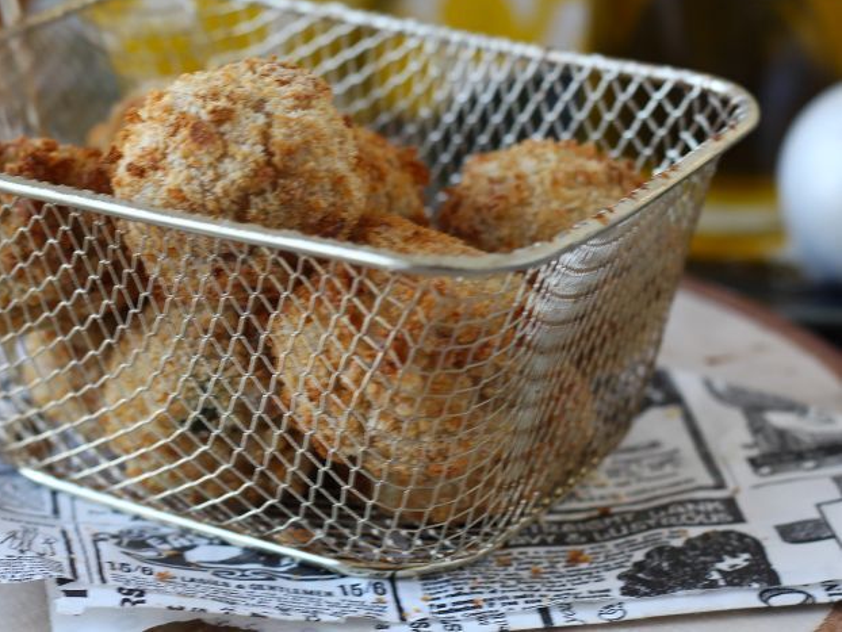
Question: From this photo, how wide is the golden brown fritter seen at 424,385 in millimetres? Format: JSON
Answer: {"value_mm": 39}

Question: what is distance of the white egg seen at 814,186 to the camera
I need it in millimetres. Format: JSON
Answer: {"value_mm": 483}

